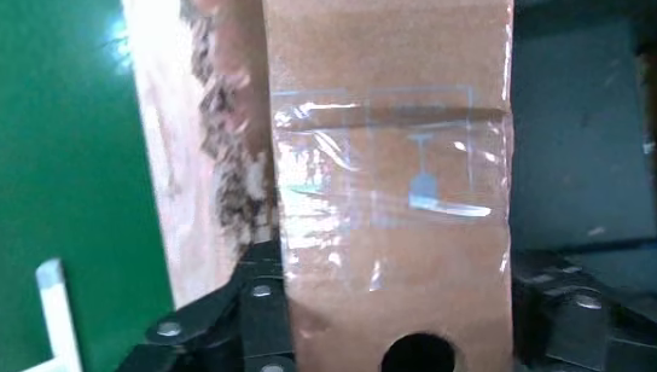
depth from camera for the cardboard box at 389,197
118 mm

What's the depth of the surface at 408,22 in this frame?
112 mm

How far from the camera would you say the surface at 439,58 is?
112 mm

How much is the distance from the cardboard box at 389,197 to the surface at 408,22?
38 mm

